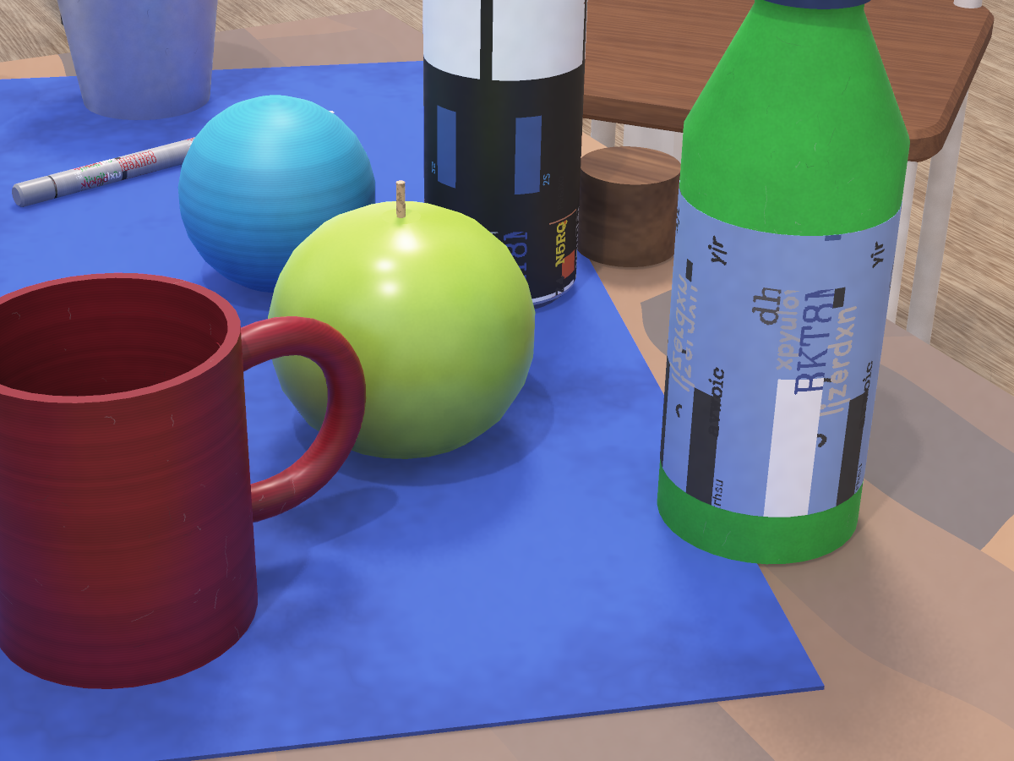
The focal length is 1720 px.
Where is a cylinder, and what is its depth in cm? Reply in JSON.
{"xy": [628, 206], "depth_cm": 60.9}
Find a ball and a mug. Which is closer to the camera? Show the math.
Ball: pixel (269, 184), depth ≈ 55.4 cm
Mug: pixel (142, 472), depth ≈ 38.3 cm
Depths: 38.3 < 55.4
Answer: mug
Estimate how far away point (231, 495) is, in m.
0.41
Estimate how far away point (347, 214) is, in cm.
48.7
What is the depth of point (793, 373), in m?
0.43
